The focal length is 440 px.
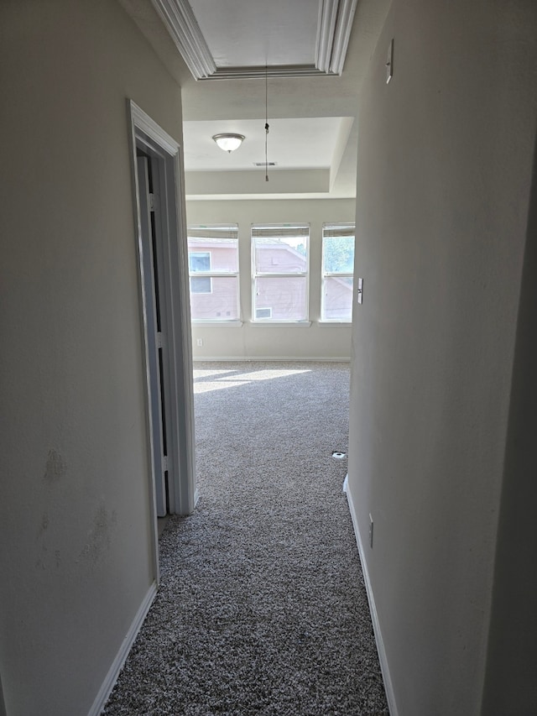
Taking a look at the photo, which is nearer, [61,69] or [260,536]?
[61,69]

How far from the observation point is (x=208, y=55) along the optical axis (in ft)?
6.83

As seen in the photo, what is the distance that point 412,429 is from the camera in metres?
1.28

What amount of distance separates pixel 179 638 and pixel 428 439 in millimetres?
1431

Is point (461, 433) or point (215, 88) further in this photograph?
point (215, 88)

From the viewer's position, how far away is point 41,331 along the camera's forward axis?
3.77 feet

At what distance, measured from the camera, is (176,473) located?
2.74 m

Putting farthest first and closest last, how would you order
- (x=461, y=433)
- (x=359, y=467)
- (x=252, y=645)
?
(x=359, y=467)
(x=252, y=645)
(x=461, y=433)

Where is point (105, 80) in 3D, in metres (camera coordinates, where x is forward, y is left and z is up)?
(1.52, 0.57, 0.97)

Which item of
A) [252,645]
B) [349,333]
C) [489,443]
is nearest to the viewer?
[489,443]

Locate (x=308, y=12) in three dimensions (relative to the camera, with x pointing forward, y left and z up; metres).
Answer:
(1.78, -0.16, 1.41)

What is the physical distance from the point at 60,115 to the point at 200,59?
46.2 inches

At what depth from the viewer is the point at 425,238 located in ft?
3.89

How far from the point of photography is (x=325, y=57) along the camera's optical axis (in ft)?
6.94

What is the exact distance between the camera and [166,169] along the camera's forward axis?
2391mm

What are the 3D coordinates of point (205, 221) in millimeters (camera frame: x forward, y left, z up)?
(6809, 990, 2136)

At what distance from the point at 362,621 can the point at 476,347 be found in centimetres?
160

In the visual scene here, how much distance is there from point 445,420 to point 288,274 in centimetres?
616

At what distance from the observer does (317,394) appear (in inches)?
211

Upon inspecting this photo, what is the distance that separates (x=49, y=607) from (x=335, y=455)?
2.71 m

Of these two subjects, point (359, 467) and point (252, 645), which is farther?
point (359, 467)

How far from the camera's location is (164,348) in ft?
8.55

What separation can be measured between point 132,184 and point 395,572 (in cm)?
178
